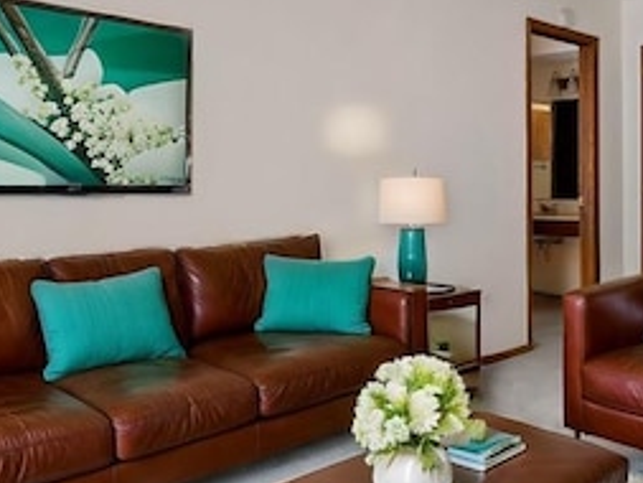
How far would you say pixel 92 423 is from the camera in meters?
2.59

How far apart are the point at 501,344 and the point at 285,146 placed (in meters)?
1.98

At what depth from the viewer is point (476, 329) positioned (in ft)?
14.3

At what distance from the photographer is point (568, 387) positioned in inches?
120

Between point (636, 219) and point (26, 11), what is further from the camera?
point (636, 219)

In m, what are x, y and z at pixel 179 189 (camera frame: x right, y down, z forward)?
(-0.58, -0.24, 3.56)

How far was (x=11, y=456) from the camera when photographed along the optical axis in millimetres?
2444

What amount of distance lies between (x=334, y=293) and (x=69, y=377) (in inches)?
41.1

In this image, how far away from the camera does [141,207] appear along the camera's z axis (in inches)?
137

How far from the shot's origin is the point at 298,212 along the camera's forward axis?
3935 millimetres

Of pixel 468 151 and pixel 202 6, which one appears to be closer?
pixel 202 6

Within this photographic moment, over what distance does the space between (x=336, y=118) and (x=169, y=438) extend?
1906 millimetres

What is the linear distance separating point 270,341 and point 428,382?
1.56m

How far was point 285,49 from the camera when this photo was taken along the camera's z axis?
3.83 metres

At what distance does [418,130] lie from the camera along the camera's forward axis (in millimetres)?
4347

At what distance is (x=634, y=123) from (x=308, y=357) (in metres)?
3.73

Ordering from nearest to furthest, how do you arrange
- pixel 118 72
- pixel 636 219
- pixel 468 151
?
1. pixel 118 72
2. pixel 468 151
3. pixel 636 219

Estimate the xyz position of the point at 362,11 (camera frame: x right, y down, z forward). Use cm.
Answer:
(22, -122, 407)

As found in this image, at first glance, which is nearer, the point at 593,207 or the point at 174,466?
the point at 174,466

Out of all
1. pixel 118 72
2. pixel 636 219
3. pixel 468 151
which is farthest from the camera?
pixel 636 219

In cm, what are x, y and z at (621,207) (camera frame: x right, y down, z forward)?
(232, -25, 562)

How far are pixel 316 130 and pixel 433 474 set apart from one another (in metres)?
2.45

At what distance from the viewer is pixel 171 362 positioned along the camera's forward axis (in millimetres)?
3082
